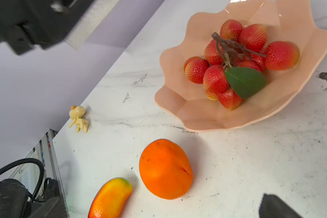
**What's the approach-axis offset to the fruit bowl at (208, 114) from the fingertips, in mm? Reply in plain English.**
The fruit bowl at (208, 114) lies ahead of the gripper tips, along the gripper axis, by 206 mm.

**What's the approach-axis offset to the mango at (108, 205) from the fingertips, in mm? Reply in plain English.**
The mango at (108, 205) lies ahead of the gripper tips, along the gripper axis, by 149 mm.

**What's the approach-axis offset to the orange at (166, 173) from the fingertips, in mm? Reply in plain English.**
The orange at (166, 173) lies ahead of the gripper tips, along the gripper axis, by 131 mm.

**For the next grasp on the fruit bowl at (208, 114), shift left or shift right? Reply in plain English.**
Horizontally, the fruit bowl at (208, 114) is offset from the gripper to the right.

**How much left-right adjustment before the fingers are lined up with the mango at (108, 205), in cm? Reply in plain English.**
The left/right gap between the gripper fingers and the mango at (108, 205) measures 7.7 cm to the left.

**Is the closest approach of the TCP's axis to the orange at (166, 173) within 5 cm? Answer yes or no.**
no

